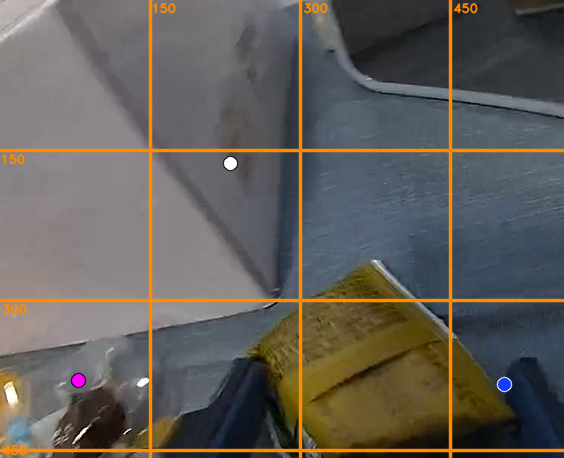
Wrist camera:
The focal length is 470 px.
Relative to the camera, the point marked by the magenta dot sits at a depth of 0.179 metres.
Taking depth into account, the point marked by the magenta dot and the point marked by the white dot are 0.113 metres apart.
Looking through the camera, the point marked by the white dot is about 0.151 metres away.
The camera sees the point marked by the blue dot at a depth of 0.106 metres.
